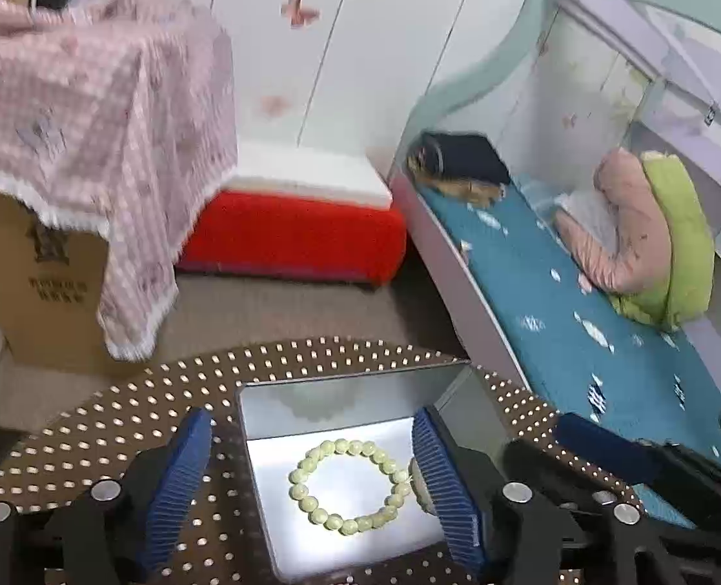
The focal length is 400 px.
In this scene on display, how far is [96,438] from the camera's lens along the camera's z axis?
0.614ft

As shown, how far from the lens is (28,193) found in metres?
0.477

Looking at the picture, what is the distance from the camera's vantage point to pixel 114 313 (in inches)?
22.82

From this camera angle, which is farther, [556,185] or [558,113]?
[556,185]

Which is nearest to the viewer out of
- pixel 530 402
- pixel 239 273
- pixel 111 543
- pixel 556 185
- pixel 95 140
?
pixel 111 543

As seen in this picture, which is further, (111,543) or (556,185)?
(556,185)

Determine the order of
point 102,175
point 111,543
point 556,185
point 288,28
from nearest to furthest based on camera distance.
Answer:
point 111,543
point 102,175
point 288,28
point 556,185

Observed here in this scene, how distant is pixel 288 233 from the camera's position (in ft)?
3.980

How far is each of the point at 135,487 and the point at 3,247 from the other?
872 mm

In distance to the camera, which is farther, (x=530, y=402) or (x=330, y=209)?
(x=330, y=209)

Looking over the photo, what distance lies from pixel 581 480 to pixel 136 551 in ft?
0.447

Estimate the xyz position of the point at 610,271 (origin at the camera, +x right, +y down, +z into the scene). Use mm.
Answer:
(884, -85, 1208)

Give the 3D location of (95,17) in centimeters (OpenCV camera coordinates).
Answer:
(-68.3, -77.1, 70.8)

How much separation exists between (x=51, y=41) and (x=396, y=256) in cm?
120.1

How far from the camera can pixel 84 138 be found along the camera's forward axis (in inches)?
18.10

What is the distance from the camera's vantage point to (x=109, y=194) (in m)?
0.523

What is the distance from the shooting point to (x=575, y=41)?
124.9 cm

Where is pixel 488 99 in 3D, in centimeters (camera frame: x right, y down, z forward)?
(52.6, -76.5, 140.2)

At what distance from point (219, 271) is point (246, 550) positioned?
1.183 m

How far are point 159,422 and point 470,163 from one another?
1317 mm

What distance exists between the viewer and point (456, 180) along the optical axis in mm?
1314

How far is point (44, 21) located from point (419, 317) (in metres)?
1.496

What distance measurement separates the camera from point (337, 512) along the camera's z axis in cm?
20.6
